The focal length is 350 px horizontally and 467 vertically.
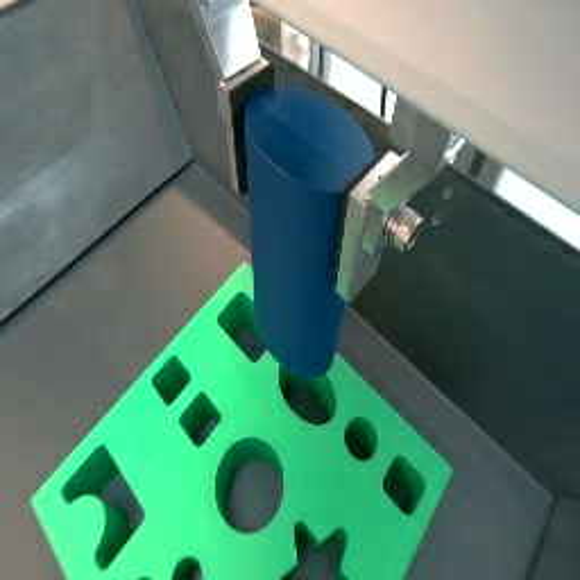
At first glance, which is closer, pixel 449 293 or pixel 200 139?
pixel 449 293

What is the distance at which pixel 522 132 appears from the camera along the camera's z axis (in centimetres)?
6.2

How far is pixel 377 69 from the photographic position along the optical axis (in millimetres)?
78

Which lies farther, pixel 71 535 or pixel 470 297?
pixel 470 297

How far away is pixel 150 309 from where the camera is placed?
1.295 ft

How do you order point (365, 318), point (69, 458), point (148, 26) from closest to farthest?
point (69, 458), point (365, 318), point (148, 26)

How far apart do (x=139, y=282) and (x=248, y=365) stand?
0.588 feet

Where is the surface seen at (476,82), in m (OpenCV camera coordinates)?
(0.035, -0.028, 0.064)

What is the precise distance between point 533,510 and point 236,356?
27.5cm

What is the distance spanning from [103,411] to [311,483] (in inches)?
8.44

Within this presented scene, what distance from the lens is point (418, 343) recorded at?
347 millimetres

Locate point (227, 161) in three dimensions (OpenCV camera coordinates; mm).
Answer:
(-70, -121, 444)

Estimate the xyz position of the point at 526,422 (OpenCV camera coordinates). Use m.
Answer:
(0.208, 0.085, 0.299)

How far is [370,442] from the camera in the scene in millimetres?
302

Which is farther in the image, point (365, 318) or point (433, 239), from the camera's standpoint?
point (365, 318)

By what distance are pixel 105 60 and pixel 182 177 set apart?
0.140 m

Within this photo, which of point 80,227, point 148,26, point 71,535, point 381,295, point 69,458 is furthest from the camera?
point 148,26

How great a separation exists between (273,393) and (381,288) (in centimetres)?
13.8

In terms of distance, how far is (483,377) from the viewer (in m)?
0.313

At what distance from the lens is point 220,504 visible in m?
0.282

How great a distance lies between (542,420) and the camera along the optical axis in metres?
0.289

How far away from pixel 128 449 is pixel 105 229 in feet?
0.783

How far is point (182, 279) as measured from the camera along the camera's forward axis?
411 mm
